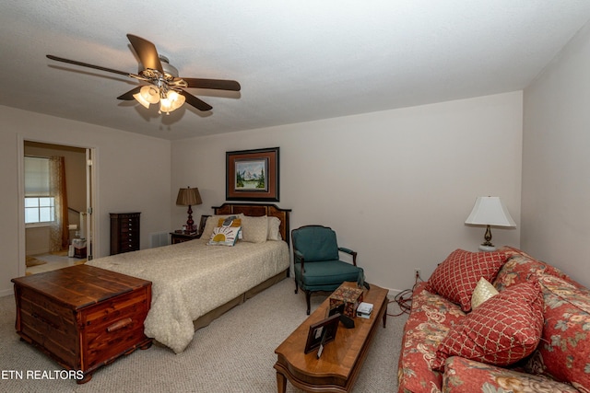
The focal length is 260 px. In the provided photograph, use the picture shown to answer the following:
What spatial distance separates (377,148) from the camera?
3520 mm

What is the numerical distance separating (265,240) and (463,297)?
2.55 m

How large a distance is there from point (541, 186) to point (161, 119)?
15.2 ft

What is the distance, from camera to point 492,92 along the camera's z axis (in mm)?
2838

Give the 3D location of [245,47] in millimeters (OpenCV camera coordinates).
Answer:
(-368, -1115, 1947)

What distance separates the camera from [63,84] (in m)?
2.63

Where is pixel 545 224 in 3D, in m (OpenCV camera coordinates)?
(2.18, 0.24, 2.27)

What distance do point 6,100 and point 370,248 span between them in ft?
16.1

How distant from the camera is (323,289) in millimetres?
2988

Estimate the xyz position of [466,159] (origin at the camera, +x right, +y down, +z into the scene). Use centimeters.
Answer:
(201, -43, 304)

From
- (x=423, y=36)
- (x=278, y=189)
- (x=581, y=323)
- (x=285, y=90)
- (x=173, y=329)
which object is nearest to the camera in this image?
(x=581, y=323)

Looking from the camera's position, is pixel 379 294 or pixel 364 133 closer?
pixel 379 294

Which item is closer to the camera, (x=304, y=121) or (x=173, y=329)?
(x=173, y=329)

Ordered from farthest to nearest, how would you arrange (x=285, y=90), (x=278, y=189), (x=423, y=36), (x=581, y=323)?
(x=278, y=189) > (x=285, y=90) > (x=423, y=36) > (x=581, y=323)

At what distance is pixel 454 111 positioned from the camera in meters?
3.09

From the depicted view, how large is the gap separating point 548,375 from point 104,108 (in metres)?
4.64

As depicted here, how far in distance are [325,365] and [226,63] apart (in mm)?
2324

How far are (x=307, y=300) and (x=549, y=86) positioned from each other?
300 cm

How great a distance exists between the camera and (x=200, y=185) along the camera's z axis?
5.11m

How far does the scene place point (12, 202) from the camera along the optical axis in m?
3.45

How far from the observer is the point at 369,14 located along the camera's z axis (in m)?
1.59

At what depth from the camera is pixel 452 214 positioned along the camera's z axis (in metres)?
3.14

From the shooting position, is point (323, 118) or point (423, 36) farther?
point (323, 118)
